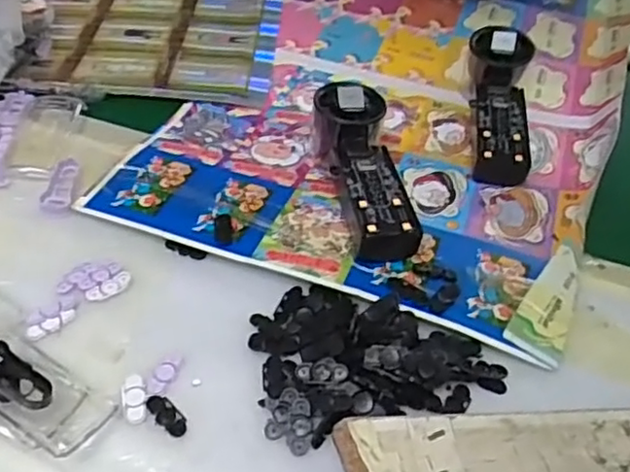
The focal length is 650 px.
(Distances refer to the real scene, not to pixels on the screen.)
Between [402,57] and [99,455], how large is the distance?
49.1 centimetres

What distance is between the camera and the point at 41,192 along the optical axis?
0.478 meters

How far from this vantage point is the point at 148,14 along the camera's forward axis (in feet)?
2.337

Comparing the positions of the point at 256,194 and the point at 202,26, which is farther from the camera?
the point at 202,26

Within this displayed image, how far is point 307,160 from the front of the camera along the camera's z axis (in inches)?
21.68

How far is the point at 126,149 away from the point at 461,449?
34.8cm

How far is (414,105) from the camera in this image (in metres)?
0.619

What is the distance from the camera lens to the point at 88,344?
0.402m

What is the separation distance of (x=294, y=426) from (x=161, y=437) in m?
0.073

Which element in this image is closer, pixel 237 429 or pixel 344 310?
pixel 237 429

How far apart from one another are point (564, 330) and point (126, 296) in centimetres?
28.6

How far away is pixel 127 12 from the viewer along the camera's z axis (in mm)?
712

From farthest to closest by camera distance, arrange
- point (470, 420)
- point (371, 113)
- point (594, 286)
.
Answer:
point (371, 113) > point (594, 286) > point (470, 420)

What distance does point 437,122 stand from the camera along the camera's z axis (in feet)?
1.990

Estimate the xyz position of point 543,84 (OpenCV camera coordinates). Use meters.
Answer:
(0.229, -0.152, 0.655)

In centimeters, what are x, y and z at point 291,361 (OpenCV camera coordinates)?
(-1.4, 7.6, 39.6)

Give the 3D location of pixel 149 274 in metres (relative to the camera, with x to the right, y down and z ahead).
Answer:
(-0.111, 0.026, 0.438)

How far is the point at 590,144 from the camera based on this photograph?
1.882ft

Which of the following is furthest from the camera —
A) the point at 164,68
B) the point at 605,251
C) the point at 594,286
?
the point at 605,251

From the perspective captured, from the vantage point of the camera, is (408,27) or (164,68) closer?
(164,68)

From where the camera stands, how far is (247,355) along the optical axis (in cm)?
40.0

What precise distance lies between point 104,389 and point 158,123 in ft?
0.910

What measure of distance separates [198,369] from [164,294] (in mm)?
63
